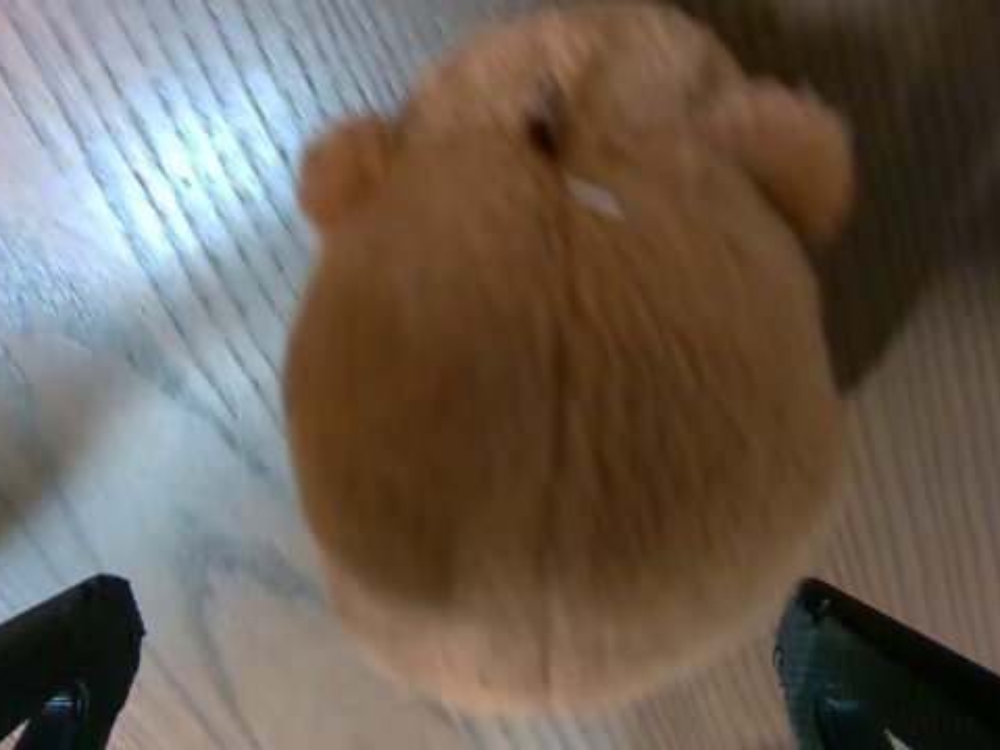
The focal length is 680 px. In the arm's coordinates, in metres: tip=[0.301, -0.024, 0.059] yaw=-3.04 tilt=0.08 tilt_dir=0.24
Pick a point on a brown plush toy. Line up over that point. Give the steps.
Brown plush toy: pixel (563, 403)
Going straight down, the gripper lands at: (439, 615)
Offset right in the picture: about 0.014 m
Offset up in the picture: about 0.038 m
Picture right, in the arm's axes = (cos(yaw), sin(yaw)) = (cos(-3.04), sin(-3.04)) = (-0.995, -0.101)
Picture up, in the arm's axes = (-sin(yaw), cos(yaw)) = (0.101, -0.995)
Move = offset right * picture right + offset up * picture up = 0.014 * (-0.995, -0.101) + 0.038 * (0.101, -0.995) = (-0.010, -0.039) m
New position = tip + move = (0.301, -0.024) + (-0.010, -0.039) = (0.291, -0.063) m
Distance to move = sqrt((-0.010)^2 + (-0.039)^2) = 0.040 m
Lined up already (within 0.02 m)? 0.040 >= 0.02, so no
